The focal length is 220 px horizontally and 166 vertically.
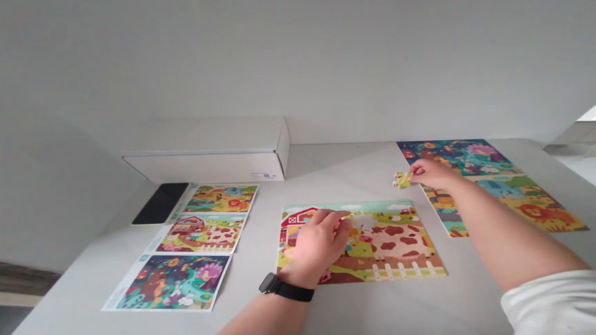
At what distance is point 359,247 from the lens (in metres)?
0.402

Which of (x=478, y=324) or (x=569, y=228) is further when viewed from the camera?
(x=569, y=228)

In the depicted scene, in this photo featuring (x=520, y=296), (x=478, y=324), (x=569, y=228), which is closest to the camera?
(x=520, y=296)

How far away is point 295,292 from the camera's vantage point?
28.7 cm

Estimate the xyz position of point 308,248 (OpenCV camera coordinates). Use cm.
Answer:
(1.8, 18.1, 34.3)

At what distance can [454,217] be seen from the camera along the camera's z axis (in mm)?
438

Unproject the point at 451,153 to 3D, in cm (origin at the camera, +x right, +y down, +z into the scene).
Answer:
(49.8, -6.5, 65.3)

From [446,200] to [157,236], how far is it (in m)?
0.682

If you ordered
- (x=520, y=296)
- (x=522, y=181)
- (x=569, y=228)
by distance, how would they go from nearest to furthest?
(x=520, y=296) → (x=569, y=228) → (x=522, y=181)

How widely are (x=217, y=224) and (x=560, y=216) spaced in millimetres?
810

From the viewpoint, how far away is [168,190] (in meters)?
0.618

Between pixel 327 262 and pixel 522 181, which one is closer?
pixel 327 262

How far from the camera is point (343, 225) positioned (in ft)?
1.210

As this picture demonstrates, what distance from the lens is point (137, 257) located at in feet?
1.495

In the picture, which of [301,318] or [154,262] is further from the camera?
[154,262]

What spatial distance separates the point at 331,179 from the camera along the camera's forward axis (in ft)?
1.962

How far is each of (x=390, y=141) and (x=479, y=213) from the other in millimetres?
488

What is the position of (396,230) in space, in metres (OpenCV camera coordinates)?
(0.214, 0.179, 0.426)

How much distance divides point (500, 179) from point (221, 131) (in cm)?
83.8

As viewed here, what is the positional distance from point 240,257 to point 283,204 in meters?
0.180

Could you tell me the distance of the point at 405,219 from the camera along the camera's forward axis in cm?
44.9

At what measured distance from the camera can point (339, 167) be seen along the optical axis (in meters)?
0.642

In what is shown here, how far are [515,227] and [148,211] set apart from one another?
0.732m
